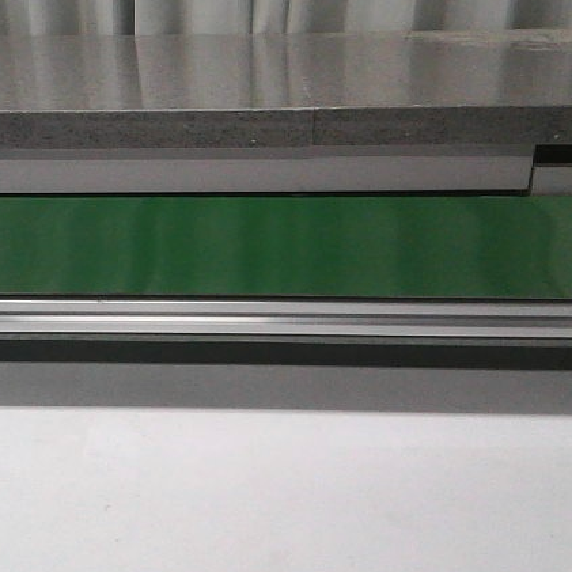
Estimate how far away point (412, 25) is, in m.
1.207
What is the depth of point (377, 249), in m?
0.404
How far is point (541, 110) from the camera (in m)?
0.629
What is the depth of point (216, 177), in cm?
69.3
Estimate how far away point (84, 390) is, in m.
0.394
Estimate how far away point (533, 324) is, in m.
0.353
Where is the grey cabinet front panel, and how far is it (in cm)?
(345, 170), 67.9 cm
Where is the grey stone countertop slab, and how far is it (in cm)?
(48, 90), 129.0 cm
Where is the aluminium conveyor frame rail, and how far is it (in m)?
(310, 318), 0.360 m
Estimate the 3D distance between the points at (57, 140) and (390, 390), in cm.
42.1
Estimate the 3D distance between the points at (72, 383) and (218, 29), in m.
0.957
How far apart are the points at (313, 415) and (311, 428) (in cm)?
1.2
